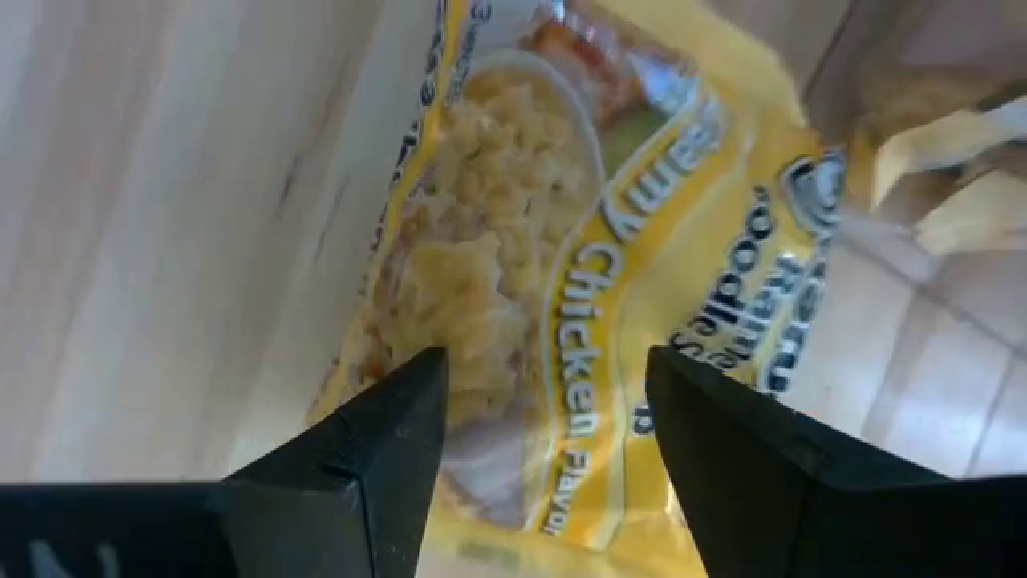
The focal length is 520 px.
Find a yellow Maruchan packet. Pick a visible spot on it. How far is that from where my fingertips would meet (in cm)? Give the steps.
Where the fingertips would meet: pixel (557, 377), depth ≈ 10.9 cm
Yellow Maruchan packet: pixel (607, 223), depth ≈ 10.3 cm
Forward = object depth - fingertip depth = 10.3 - 10.9 = -0.6 cm
Right of the fingertips ≈ 0.9 cm
Down from the fingertips ≈ -3.1 cm
Distance = sqrt(forward^2 + right^2 + down^2) = sqrt((-0.6)^2 + 0.9^2 + (-3.1)^2) = 3.3 cm
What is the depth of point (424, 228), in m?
0.11
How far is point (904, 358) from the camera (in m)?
0.17
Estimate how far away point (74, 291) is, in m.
0.12
